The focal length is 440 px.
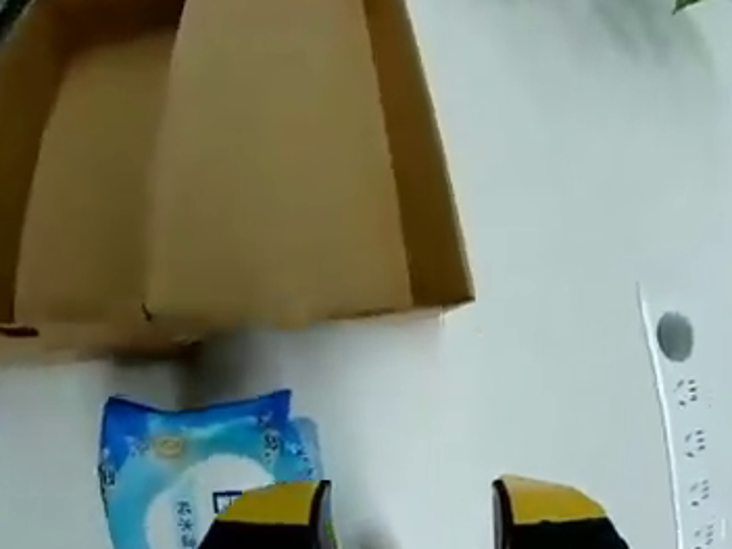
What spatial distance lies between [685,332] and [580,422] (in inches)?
4.90

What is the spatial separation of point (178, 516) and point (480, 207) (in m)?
0.264

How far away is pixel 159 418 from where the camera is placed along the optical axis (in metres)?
0.189

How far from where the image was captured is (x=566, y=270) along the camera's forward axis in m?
0.283

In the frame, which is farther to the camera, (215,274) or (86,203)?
(86,203)

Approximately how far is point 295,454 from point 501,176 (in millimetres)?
231

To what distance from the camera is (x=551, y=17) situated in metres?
0.379

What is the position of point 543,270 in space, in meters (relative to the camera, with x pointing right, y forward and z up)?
(0.120, 0.282, 0.003)

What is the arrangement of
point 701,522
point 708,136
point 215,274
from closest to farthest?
point 215,274, point 701,522, point 708,136

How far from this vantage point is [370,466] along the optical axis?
234 millimetres

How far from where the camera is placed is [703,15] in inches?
18.11

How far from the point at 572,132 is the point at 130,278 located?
35.2cm

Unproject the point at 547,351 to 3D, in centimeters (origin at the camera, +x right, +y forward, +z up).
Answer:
(11.6, 26.4, -5.0)

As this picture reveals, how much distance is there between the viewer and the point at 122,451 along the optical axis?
18.6 centimetres

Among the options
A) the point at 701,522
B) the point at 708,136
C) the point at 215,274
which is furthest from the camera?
the point at 708,136

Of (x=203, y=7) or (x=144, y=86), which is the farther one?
(x=144, y=86)

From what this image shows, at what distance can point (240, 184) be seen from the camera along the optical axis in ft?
0.688

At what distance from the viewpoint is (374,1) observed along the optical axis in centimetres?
31.6

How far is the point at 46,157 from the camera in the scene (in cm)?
27.6

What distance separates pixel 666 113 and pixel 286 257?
0.404 m

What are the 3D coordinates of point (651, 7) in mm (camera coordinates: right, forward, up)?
(382, 430, 380)

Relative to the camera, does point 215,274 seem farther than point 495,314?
No

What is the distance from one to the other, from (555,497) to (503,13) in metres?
0.435
